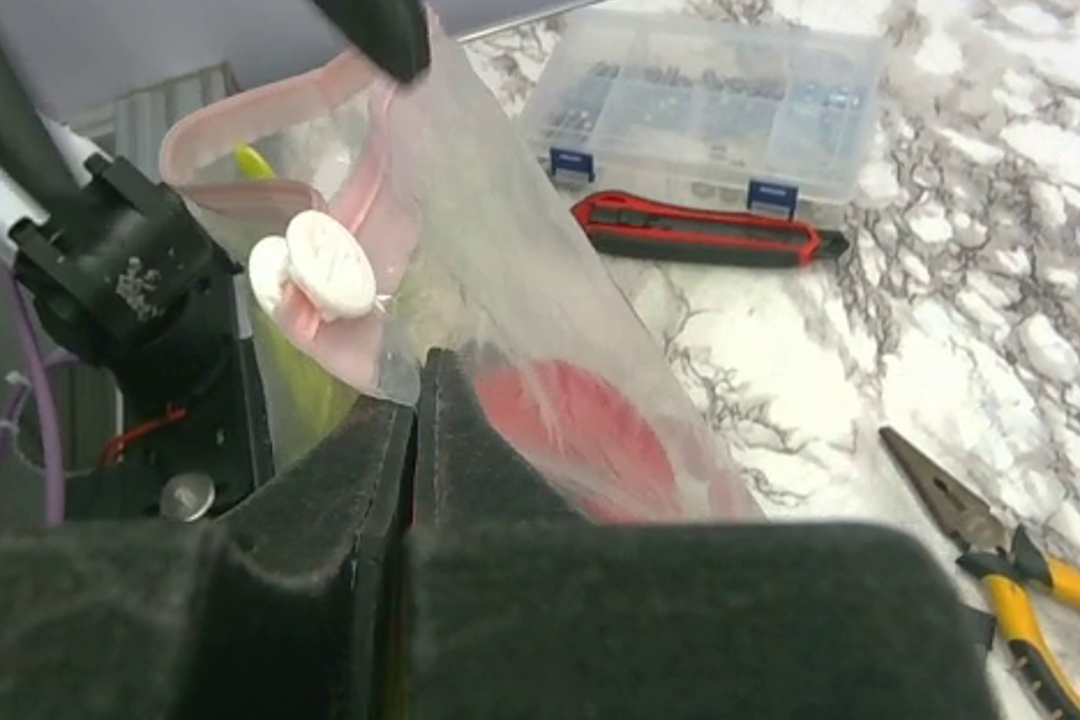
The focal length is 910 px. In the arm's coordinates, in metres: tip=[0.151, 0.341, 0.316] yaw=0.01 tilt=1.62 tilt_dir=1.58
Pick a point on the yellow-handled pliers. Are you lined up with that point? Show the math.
Yellow-handled pliers: pixel (1002, 557)
Going straight down, the gripper lands at: (426, 371)
Offset right in the picture ≈ 0.198 m
Offset up in the picture ≈ 0.078 m (measured in the arm's xy plane; from this camera angle, the point appears below the landing spot)
Picture right, in the arm's axes = (cos(yaw), sin(yaw)) = (cos(0.01), sin(0.01)) = (1.000, 0.010)
Picture up, in the arm's axes = (-sin(yaw), cos(yaw)) = (-0.010, 1.000)
Move = offset right · picture right + offset up · picture up = 0.198 · (1.000, 0.010) + 0.078 · (-0.010, 1.000) = (0.197, 0.080) m
New position = tip + move = (0.151, 0.341) + (0.197, 0.080) = (0.348, 0.421) m
Distance to move = √(0.197² + 0.080²) = 0.213 m
Lined up (within 0.02 m)? 0.213 ≥ 0.02, so no
